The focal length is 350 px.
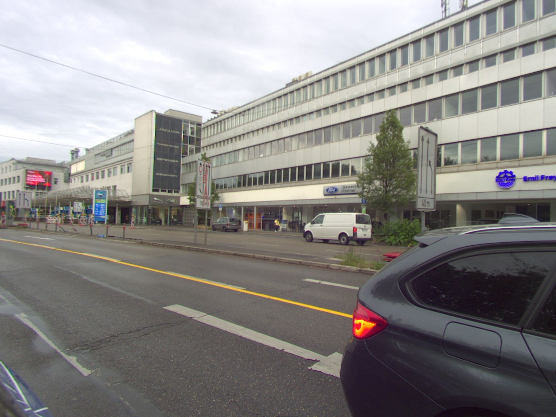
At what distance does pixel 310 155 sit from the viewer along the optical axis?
36.1 metres

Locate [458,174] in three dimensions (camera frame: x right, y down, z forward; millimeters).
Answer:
(12678, -2325, 23976)

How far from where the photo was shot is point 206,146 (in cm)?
6320

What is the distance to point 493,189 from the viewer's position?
2223 centimetres

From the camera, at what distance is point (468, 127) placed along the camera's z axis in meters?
23.6

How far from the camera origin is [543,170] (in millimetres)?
20159

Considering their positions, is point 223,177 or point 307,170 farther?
point 223,177

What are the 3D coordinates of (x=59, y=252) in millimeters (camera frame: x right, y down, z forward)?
(-8411, 1638, 13582)

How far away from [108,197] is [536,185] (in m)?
63.7

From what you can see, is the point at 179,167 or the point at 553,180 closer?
the point at 553,180

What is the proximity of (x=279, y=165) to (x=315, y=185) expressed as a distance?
21.2 feet

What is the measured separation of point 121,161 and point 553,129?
229 ft

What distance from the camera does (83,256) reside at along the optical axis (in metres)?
12.1

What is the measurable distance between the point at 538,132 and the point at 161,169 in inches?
2094

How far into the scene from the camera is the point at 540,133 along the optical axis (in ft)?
75.0

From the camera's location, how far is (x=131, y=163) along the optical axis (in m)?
66.6

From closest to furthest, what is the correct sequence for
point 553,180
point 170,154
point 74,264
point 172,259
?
point 74,264
point 172,259
point 553,180
point 170,154

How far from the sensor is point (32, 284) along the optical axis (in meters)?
7.43

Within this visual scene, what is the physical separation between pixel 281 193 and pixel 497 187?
22232 mm

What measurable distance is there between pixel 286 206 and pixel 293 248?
71.4ft

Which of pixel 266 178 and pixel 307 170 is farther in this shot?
pixel 266 178

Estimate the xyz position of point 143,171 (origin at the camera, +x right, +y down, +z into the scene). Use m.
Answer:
(-23.28, -6.33, 60.81)

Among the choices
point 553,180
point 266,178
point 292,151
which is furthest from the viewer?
point 266,178
